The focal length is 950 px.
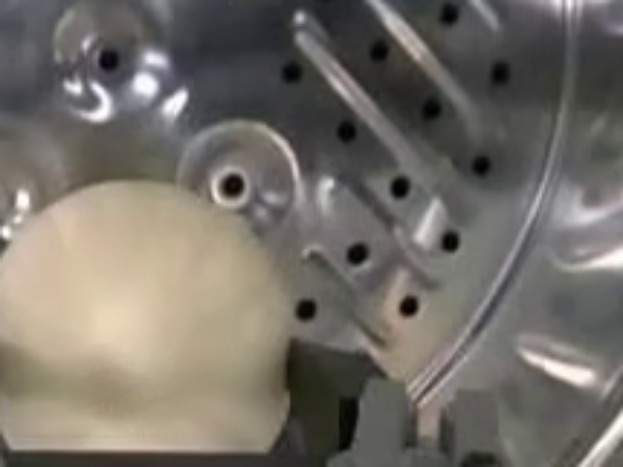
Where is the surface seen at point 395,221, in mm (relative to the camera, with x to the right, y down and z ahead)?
(23, -4, 296)

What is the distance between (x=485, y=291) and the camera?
310mm

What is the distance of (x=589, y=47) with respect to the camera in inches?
11.55

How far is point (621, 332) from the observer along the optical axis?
26.3 centimetres

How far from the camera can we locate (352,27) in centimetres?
27.4

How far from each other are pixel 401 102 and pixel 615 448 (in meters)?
0.105

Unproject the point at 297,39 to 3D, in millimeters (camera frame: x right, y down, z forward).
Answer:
(-5, -54, 268)

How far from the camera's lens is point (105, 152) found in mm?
257

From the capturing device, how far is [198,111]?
264 mm

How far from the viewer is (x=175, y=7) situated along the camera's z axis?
0.253 metres

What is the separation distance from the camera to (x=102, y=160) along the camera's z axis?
25.7 centimetres

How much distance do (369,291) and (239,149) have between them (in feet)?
0.200

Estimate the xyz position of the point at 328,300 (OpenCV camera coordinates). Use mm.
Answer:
(3, 19, 294)

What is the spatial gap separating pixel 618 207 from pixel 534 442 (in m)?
0.068

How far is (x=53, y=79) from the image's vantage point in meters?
0.246
